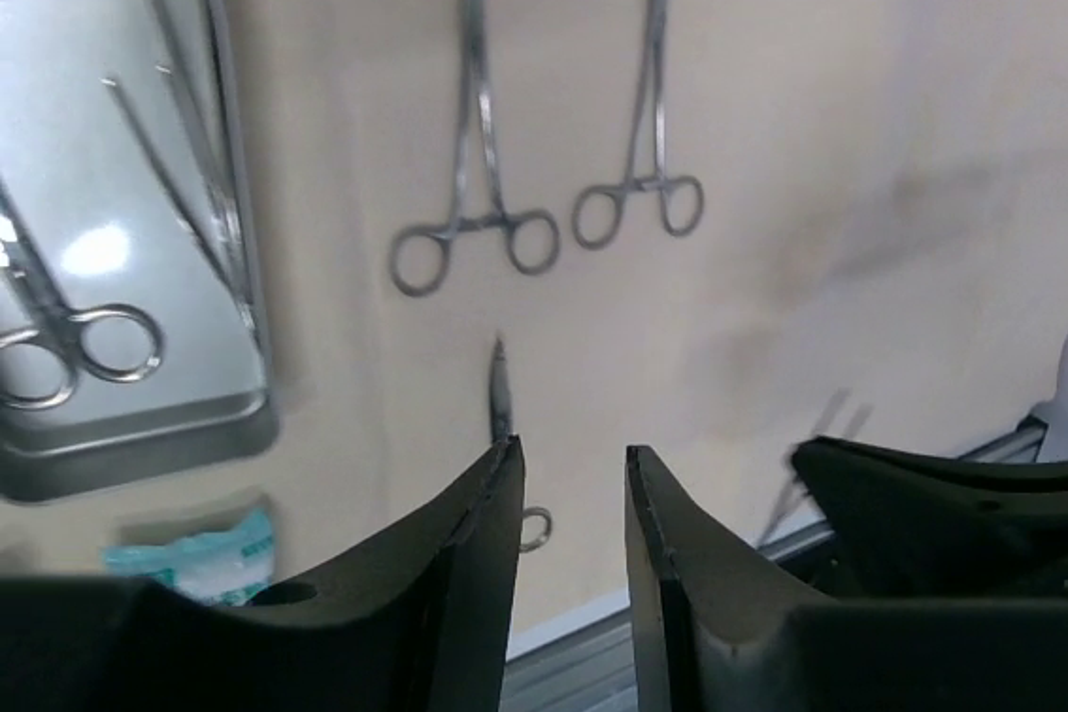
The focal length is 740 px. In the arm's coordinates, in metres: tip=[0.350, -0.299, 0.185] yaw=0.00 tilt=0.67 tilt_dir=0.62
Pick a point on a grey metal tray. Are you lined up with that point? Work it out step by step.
Grey metal tray: at (78, 19)
Going straight down, the gripper lands at: (343, 226)
Offset right in the picture ≈ -0.064 m
Offset up in the picture ≈ 0.072 m
Picture right, in the arm's axes = (cos(yaw), sin(yaw)) = (cos(0.00), sin(0.00)) = (1.000, 0.000)
Picture up, in the arm's axes = (-sin(yaw), cos(yaw)) = (0.000, 1.000)
Move = offset right × picture right + offset up × picture up = -0.064 × (1.000, 0.000) + 0.072 × (0.000, 1.000) = (-0.064, 0.072) m
Goal = tip + move = (0.350, -0.299) + (-0.064, 0.072) = (0.286, -0.227) m
Distance to move = √((-0.064)² + 0.072²) = 0.096 m
Lined up (within 0.02 m)? 0.096 ≥ 0.02, so no
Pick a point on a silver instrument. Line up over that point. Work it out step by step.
Silver instrument: at (661, 184)
Going straight down, the gripper lands at: (343, 226)
Offset right in the picture ≈ 0.143 m
Offset up in the picture ≈ -0.003 m
Picture right, in the arm's axes = (cos(yaw), sin(yaw)) = (cos(0.00), sin(0.00)) = (1.000, 0.000)
Picture up, in the arm's axes = (-sin(yaw), cos(yaw)) = (0.000, 1.000)
Move = offset right × picture right + offset up × picture up = 0.143 × (1.000, 0.000) + (-0.003) × (0.000, 1.000) = (0.143, -0.003) m
Goal = tip + move = (0.350, -0.299) + (0.143, -0.003) = (0.493, -0.302) m
Distance to move = √(0.143² + (-0.003)²) = 0.143 m
Lined up already (within 0.02 m)? 0.143 ≥ 0.02, so no
